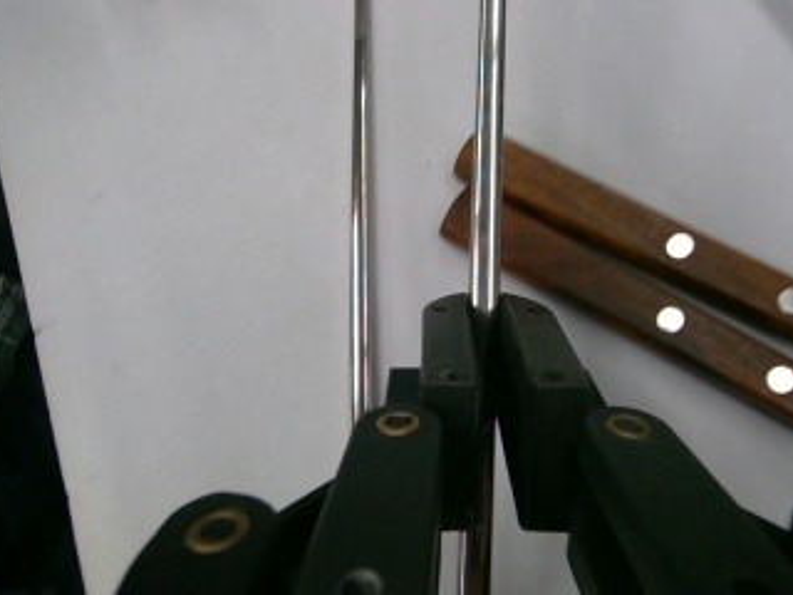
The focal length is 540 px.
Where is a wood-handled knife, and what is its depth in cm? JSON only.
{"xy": [598, 216], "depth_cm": 13.3}
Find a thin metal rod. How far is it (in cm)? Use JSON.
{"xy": [360, 78], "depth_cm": 16.7}
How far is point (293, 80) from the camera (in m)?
0.17
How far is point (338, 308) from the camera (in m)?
0.15
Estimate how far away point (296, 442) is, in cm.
14.1
